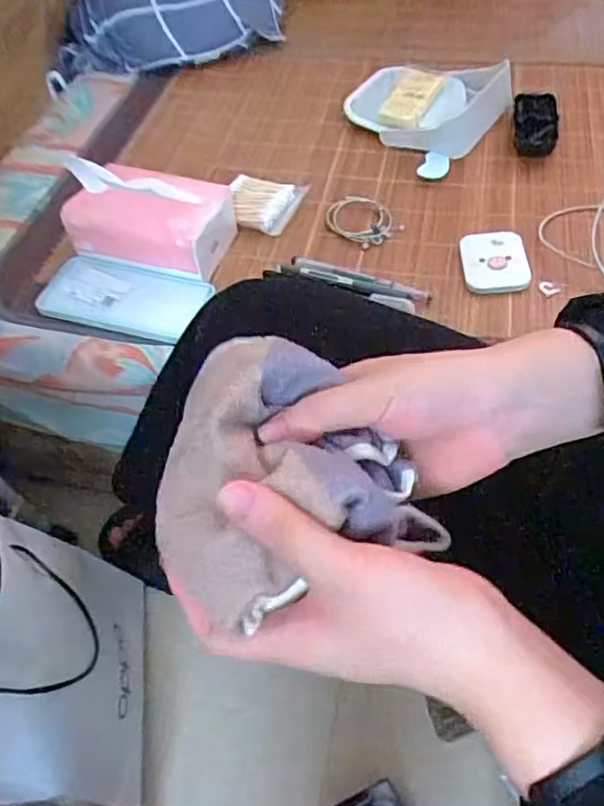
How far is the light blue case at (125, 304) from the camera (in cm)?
61.8
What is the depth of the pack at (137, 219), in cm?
63.1
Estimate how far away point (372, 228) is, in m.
0.694
